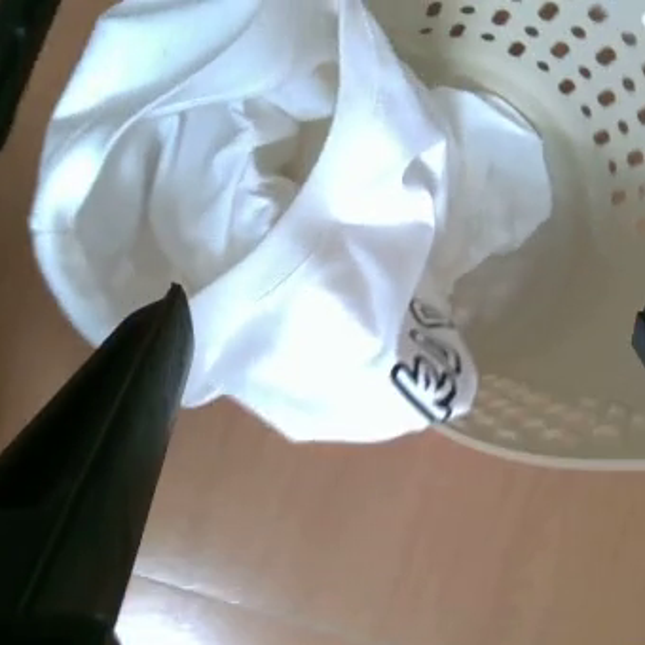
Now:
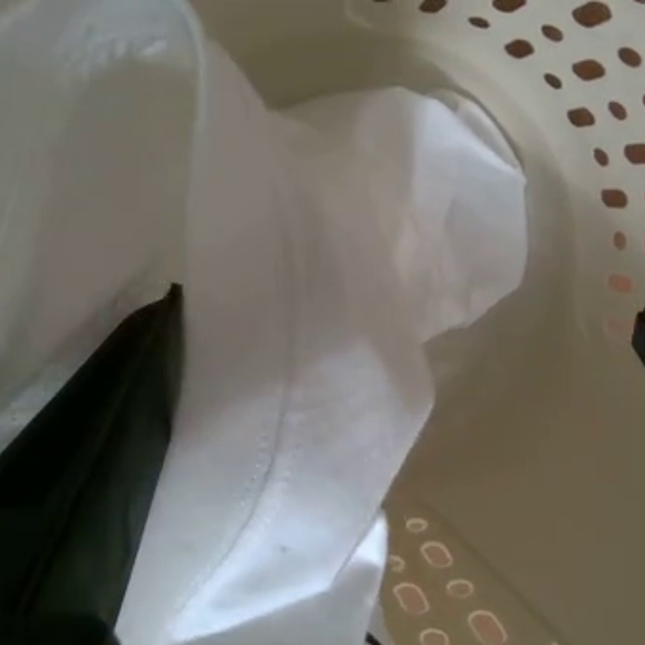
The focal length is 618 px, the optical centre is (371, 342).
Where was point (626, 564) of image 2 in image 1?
[637, 359]
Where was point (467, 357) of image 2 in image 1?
[519, 280]
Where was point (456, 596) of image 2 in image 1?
[516, 396]
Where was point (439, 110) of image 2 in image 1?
[473, 100]
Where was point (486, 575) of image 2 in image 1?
[538, 386]
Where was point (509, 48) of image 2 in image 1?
[512, 53]
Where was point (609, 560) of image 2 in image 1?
[625, 360]
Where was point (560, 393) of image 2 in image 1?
[589, 288]
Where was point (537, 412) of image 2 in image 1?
[574, 304]
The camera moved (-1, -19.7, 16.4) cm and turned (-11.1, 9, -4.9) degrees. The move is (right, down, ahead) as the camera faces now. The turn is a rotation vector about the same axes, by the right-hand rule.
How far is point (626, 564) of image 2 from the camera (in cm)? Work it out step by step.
In image 1: (637, 359)
Lens distortion: small
With the camera's turn undone = (637, 359) rotated by (11.1, -9, 4.9) degrees = (533, 258)
Parallax in y = 258 - 564 = -306 px
Pixels from centre = 258 - 342 = -84 px
Depth = (focal length * move down - pixels from centre * move ahead) / parallax = (618 * (-19.7) - (-84) * 16.4) / (-306) = (-12174.6 - (-1377.6)) / (-306) = -10797 / (-306) = 35.3 cm
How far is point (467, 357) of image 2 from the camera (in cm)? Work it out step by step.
In image 1: (519, 280)
Lens distortion: small
With the camera's turn undone = (519, 280) rotated by (11.1, -9, 4.9) degrees = (433, 167)
Parallax in y = 167 - 357 = -190 px
Pixels from centre = 167 - 342 = -175 px
Depth = (focal length * move down - pixels from centre * move ahead) / parallax = (618 * (-19.7) - (-175) * 16.4) / (-190) = (-12174.6 - (-2870)) / (-190) = -9304.6 / (-190) = 49.0 cm
